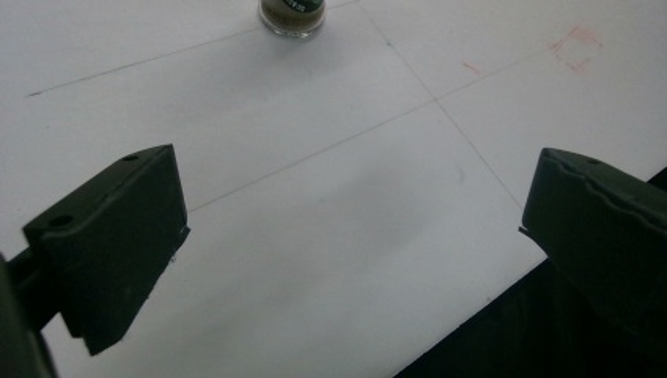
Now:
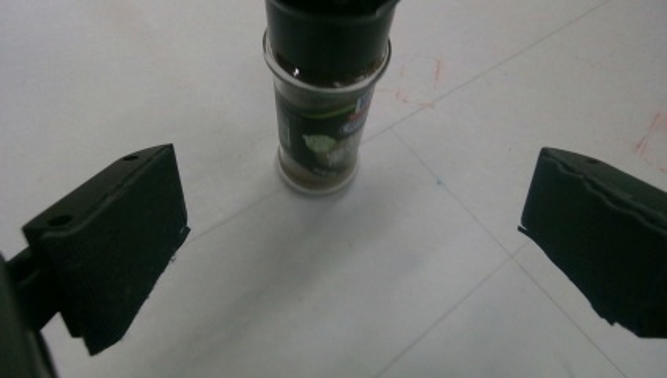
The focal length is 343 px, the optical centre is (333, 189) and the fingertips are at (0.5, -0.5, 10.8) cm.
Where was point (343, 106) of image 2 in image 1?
out of view
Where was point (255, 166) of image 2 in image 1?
[240, 9]
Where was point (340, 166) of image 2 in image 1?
[307, 0]
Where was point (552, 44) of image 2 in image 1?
out of view
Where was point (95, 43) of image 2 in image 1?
out of view
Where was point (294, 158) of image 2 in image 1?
out of view
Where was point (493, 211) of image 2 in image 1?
[428, 69]
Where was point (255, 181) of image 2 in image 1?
[239, 19]
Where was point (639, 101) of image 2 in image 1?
[564, 15]
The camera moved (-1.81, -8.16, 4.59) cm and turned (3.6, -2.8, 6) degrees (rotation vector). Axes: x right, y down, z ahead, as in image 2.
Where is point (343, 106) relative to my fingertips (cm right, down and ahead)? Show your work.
Same point in image 1: out of view, so can't triangulate
Depth ≈ 11.5 cm
Right of the camera = (x - centre x) × depth / focal length = (343 - 333) × 11.5 / 343 = 0.3 cm
Down from the camera = (y - centre y) × depth / focal length = (106 - 189) × 11.5 / 343 = -2.8 cm
From the fingertips = (right, down, depth) - fingertips = (0.3, -2.8, 11.5) - (0.5, -0.5, 10.8) = (-0.2, -2.3, 0.7) cm
Would closing now pinch that exact spot? no
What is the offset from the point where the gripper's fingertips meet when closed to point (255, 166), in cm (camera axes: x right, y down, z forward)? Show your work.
Same point in image 1: (240, 9)
Lens distortion: small
Corrected for the turn = (240, 9) rotated by (-3.6, 2.8, -6) degrees = (244, 47)
Parallax in y = 47 - 166 = -119 px
Pixels from centre = 47 - 189 = -142 px
Depth = (focal length × move down - pixels from centre × move ahead) / parallax = (343 × (-8.16) - (-142) × 4.59) / (-119) = (-2798.88 - (-651.78)) / (-119) = -2147.1 / (-119) = 18.0 cm
Right of the camera = (x - centre x) × depth / focal length = (255 - 333) × 18.0 / 343 = -4.1 cm
Down from the camera = (y - centre y) × depth / focal length = (166 - 189) × 18.0 / 343 = -1.2 cm
From the fingertips = (right, down, depth) - fingertips = (-4.1, -1.2, 18.0) - (0.5, -0.5, 10.8) = (-4.6, -0.7, 7.2) cm
Would closing now pinch that exact spot? no
